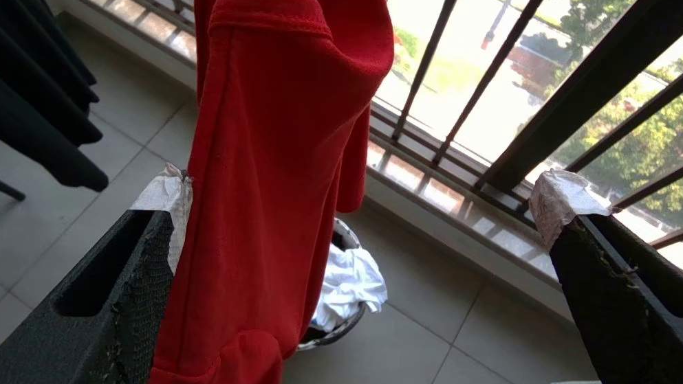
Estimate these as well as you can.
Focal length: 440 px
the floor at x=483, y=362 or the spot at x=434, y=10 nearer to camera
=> spot at x=434, y=10
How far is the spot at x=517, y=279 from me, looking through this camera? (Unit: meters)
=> 1.317
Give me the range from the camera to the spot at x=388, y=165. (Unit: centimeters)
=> 125.3
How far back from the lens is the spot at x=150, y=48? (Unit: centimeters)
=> 146.1
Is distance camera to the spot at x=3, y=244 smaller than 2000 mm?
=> yes
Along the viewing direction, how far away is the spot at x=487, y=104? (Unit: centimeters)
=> 102.1
